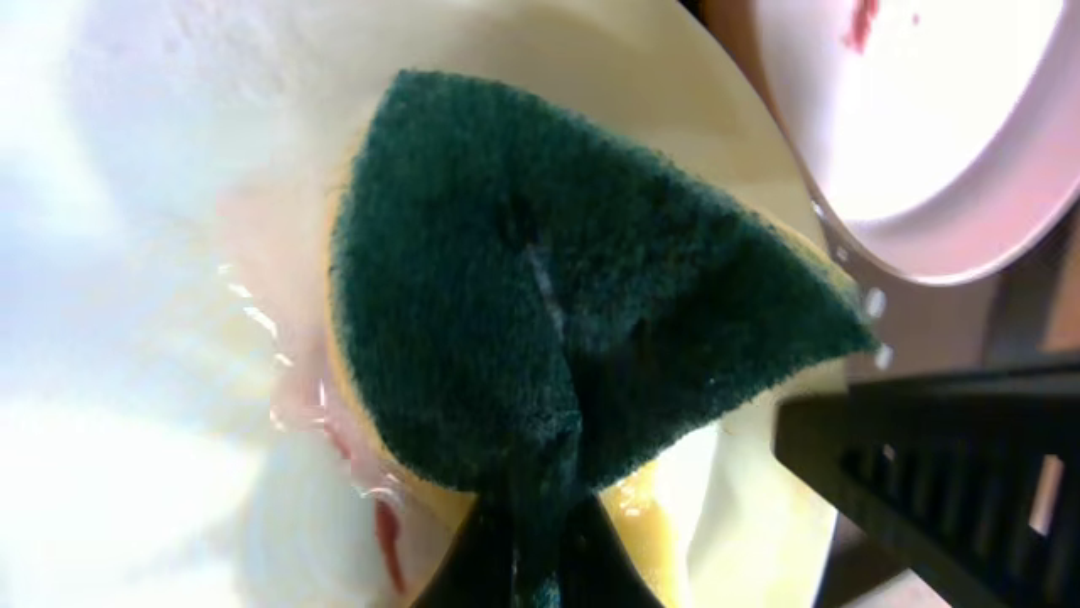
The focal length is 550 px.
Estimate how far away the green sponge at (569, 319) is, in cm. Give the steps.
Real span ≈ 6.7 cm
Endpoints: (371, 124), (684, 433)
Span in pixels = sqrt((684 - 371)^2 + (433 - 124)^2) = 440 px
Distance from the camera = focal length * real span / span in pixels = 550 * 6.7 / 440 = 8.4 cm
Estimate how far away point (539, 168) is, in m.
0.083
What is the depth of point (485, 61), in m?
0.089
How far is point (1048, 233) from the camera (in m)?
0.204
